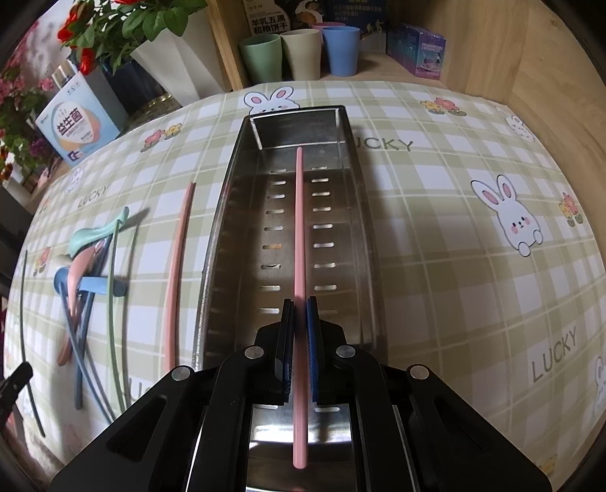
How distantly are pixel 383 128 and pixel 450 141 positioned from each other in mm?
84

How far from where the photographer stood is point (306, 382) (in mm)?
110

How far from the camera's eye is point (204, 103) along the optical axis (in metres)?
0.306

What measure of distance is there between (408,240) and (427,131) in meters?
0.163

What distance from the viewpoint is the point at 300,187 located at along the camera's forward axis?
0.584 feet

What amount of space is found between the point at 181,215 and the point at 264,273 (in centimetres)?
10.7

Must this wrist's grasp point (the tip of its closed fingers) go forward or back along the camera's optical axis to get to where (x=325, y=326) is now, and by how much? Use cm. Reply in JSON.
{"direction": "back", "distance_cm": 3.3}

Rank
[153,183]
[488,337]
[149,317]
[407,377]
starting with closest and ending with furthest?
[407,377]
[488,337]
[149,317]
[153,183]

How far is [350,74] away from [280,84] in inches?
6.40

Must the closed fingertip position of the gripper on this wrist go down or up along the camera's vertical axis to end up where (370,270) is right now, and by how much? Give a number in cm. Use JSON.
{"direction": "up", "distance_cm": 2.7}

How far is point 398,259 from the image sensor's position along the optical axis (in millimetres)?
155

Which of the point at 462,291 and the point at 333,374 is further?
the point at 462,291

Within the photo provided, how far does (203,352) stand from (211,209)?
5.26 inches

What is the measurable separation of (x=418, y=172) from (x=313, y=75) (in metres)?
0.310

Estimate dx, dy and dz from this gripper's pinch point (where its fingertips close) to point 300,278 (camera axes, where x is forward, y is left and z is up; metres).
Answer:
(0.004, 0.000, 0.021)

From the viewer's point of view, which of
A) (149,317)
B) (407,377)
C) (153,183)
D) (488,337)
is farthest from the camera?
(153,183)

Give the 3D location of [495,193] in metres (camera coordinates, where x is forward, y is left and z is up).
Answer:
(0.172, -0.201, 0.060)

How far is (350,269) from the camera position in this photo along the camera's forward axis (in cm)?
15.7

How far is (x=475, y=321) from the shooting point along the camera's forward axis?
0.125 meters

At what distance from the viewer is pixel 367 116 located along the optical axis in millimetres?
241

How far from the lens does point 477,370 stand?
0.109m

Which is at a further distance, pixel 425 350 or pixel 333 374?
pixel 425 350

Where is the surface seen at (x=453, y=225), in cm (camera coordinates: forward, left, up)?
(16.2, -12.7, 2.1)

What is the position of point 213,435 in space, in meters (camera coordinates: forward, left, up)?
(0.042, 0.021, -0.046)

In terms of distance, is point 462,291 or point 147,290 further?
point 147,290

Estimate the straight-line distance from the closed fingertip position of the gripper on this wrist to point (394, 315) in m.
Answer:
0.061

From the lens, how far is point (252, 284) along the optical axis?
0.529ft
